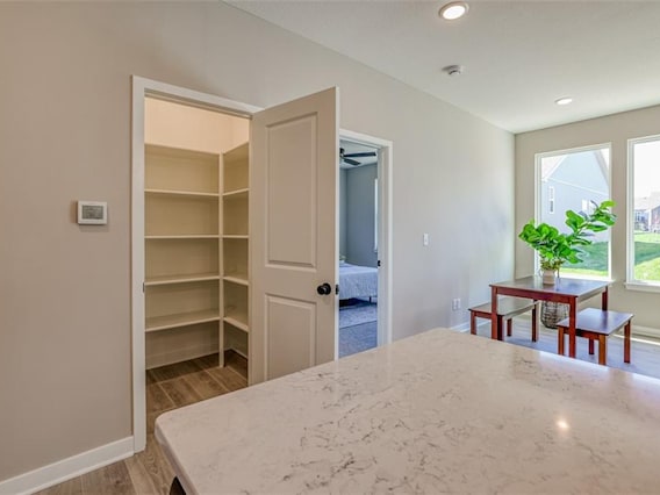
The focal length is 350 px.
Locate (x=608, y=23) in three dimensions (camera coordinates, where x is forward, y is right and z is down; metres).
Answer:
(2.45, 1.93, -1.55)

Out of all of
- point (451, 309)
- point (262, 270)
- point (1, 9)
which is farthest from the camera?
point (451, 309)

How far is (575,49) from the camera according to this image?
2.77 meters

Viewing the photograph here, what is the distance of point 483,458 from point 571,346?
3.05 m

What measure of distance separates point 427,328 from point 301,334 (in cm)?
198

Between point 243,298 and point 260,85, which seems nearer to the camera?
point 260,85

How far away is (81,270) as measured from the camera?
1.73m

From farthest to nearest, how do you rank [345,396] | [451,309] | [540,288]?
[451,309]
[540,288]
[345,396]

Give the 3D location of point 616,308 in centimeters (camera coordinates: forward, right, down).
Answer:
(431, 347, 74)

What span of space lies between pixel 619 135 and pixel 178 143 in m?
5.02

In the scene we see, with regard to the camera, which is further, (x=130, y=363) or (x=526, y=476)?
(x=130, y=363)

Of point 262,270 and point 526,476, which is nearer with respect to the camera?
point 526,476

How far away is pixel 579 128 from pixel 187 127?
15.6 feet

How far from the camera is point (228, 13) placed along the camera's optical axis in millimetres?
2168

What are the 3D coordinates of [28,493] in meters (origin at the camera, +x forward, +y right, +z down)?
(1.58, -1.41, 1.15)

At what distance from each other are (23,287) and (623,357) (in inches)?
186

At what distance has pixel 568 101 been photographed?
12.7 ft

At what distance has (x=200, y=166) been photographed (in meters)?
3.39

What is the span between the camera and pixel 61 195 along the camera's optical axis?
65.4 inches

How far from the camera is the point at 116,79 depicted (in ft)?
5.90

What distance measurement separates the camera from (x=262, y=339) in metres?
2.31

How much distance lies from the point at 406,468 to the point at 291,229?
167 centimetres

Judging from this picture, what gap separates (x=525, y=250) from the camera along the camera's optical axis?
200 inches
